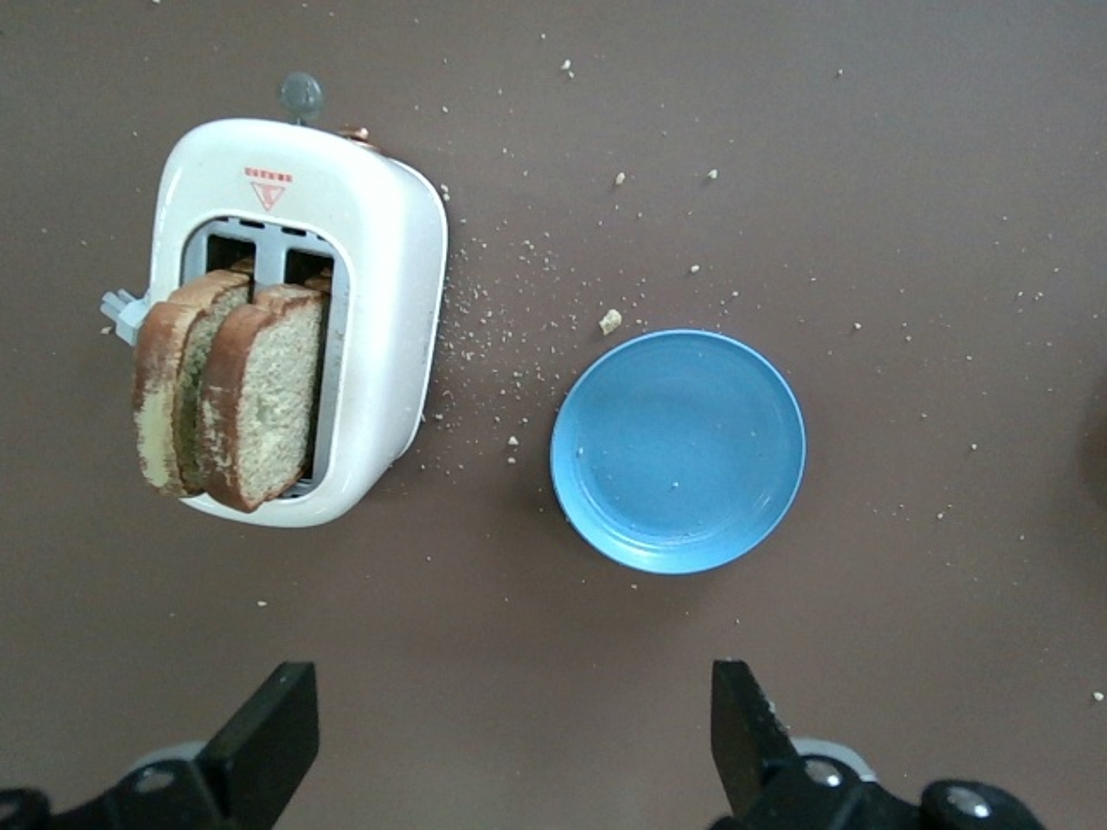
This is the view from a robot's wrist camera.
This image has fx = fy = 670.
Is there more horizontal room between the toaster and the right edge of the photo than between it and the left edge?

yes

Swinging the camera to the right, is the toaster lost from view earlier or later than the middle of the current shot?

earlier

